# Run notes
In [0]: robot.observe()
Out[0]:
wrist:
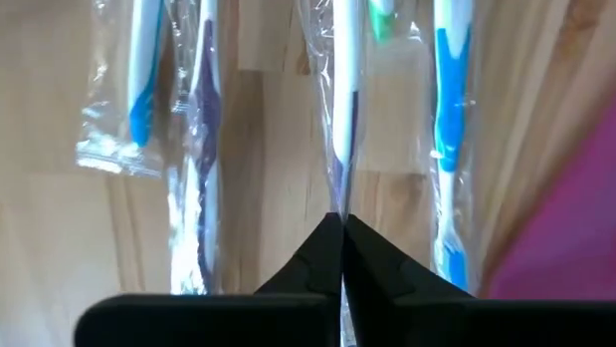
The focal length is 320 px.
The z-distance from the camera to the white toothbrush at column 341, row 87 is 11.5 cm.
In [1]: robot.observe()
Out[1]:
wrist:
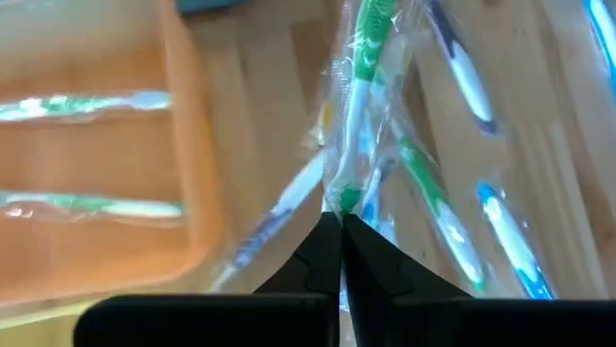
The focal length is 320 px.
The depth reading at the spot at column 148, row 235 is 24.2 cm.
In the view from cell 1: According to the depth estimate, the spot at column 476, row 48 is 23.4 cm from the camera.
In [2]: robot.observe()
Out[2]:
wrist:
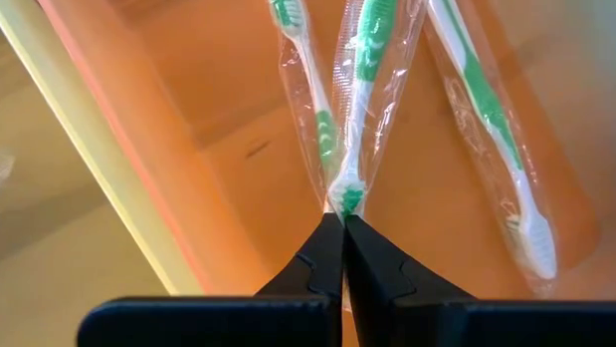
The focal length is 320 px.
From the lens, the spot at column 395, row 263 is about 7.0 cm away.
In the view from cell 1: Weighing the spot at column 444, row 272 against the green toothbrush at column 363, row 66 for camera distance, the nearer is the green toothbrush at column 363, row 66.
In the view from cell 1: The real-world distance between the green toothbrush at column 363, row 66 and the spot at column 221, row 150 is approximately 15.8 cm.
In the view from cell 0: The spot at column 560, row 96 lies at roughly 14.1 cm from the camera.
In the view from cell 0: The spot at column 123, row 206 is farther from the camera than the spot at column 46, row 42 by 2.3 cm.
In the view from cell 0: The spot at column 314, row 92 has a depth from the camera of 12.9 cm.
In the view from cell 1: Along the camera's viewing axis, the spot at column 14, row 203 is 25.2 cm out.
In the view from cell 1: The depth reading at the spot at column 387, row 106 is 22.6 cm.
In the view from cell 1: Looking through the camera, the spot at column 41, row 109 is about 25.1 cm away.
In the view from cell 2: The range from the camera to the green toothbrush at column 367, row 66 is 11.5 cm.
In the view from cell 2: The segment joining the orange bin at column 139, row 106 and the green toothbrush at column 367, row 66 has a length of 9.3 cm.
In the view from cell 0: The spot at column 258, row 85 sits 12.6 cm from the camera.
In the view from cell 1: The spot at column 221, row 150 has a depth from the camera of 24.7 cm.
